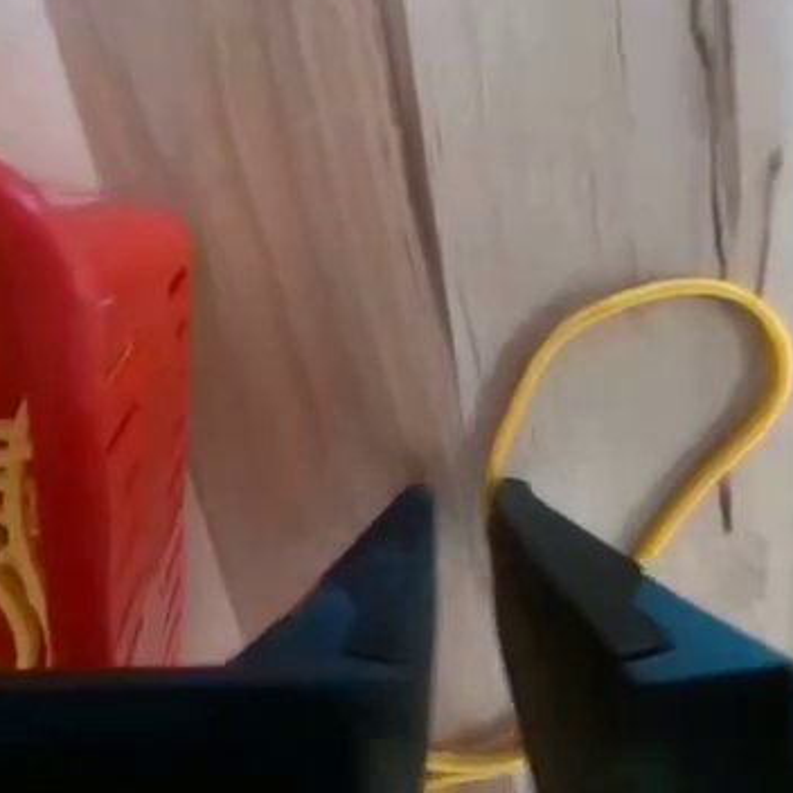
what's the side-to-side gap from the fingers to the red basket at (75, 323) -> Left by 1.5 in.
